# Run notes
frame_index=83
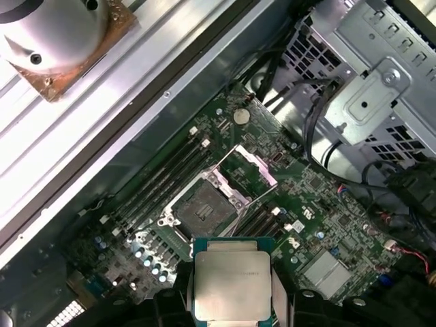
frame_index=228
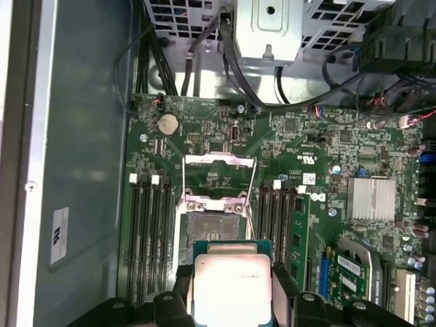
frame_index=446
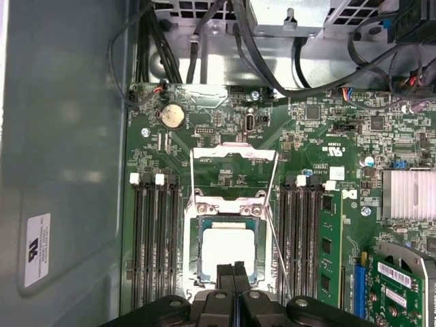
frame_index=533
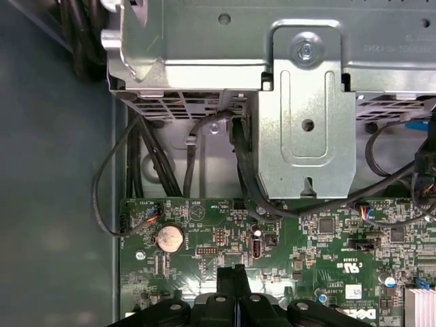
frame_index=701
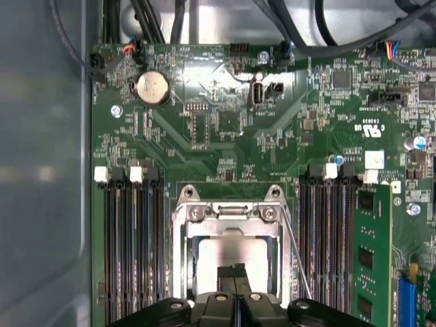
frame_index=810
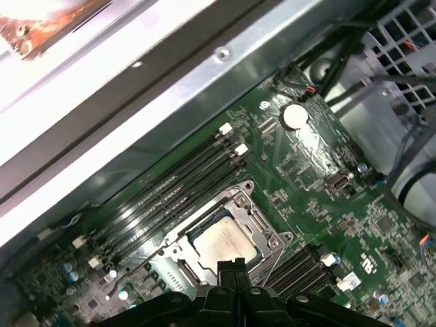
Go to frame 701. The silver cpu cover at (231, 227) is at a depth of 0.168 metres.
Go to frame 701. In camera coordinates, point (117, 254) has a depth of 0.172 metres.
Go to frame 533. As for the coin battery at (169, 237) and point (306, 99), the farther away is the coin battery at (169, 237).
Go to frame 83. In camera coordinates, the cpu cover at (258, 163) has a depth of 0.284 metres.
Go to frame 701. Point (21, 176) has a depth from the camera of 0.113 metres.
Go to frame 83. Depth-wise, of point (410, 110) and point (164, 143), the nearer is point (410, 110).
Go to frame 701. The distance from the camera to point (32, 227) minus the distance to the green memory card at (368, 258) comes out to -0.037 metres.
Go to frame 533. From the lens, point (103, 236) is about 0.187 metres away.
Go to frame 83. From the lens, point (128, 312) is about 0.100 metres away.
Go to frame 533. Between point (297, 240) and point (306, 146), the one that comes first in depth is point (306, 146).
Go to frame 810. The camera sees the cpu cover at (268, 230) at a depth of 0.226 metres.
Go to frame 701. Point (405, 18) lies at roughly 0.161 metres from the camera.
